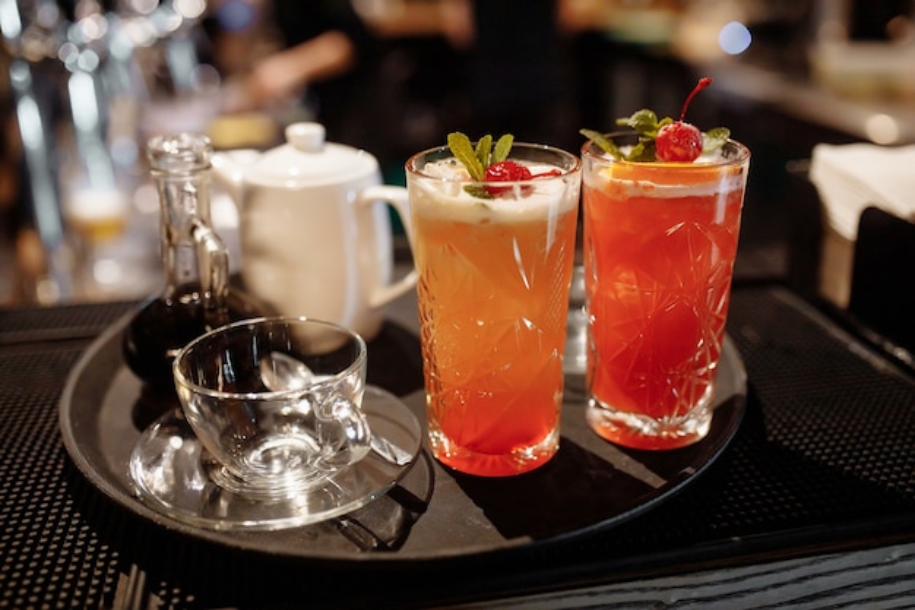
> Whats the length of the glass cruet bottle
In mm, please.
138 millimeters
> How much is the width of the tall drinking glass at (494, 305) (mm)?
69 millimeters
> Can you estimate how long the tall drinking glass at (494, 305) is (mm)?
156 millimeters
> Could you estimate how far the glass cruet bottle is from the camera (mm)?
729 millimeters
